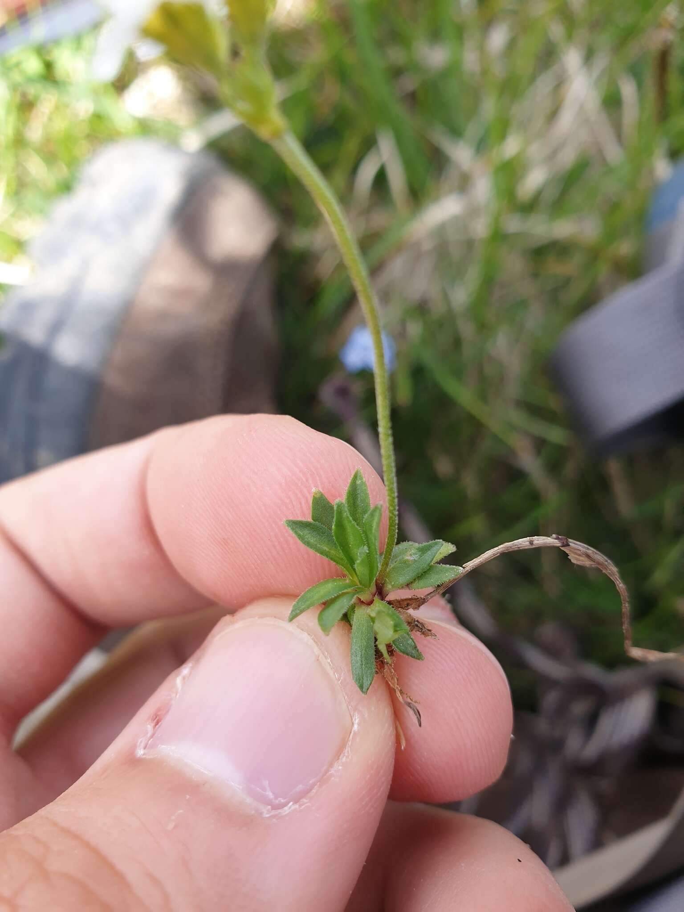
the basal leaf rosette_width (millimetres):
15
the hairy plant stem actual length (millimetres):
35
